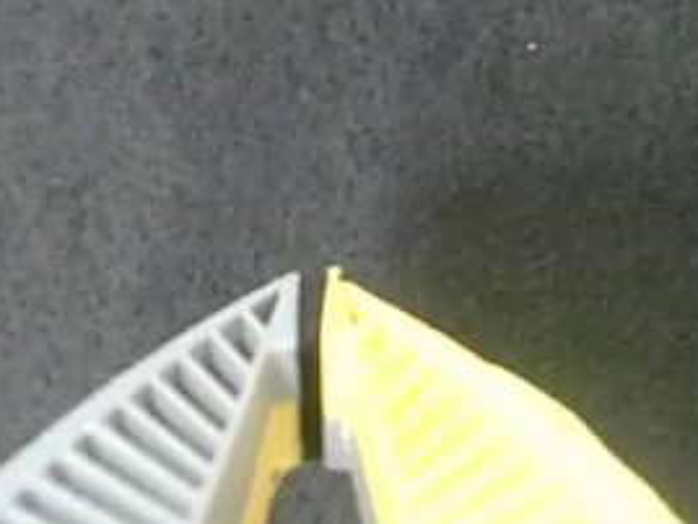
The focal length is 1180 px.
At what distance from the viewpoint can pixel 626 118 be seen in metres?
0.132

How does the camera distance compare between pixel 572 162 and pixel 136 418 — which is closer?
pixel 136 418

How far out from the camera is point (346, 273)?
0.139 metres

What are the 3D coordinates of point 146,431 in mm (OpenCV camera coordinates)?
(-17, 14, 103)

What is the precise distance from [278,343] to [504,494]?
3.0cm

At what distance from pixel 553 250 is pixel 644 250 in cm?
1.0

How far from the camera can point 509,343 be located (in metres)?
0.139

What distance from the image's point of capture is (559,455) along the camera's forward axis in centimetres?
9.8

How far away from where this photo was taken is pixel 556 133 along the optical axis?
0.438 feet

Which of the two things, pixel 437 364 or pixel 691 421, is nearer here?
pixel 437 364

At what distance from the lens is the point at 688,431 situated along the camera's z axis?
0.139 m

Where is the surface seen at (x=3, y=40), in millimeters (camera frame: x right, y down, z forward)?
(-41, -26, 138)

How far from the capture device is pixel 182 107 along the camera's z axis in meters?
0.137

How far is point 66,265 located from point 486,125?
5.3cm

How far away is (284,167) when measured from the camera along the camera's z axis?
0.451 ft

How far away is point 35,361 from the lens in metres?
0.145

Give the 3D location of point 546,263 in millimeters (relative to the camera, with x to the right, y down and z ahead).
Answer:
(23, 0, 136)

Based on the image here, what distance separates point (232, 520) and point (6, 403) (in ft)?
0.183

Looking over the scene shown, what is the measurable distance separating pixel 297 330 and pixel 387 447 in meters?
0.021

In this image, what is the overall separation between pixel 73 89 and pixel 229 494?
2.32 inches
